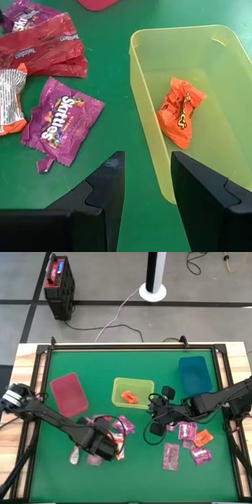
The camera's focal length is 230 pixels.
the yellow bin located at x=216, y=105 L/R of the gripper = right
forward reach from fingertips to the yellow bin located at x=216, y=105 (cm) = 18.7
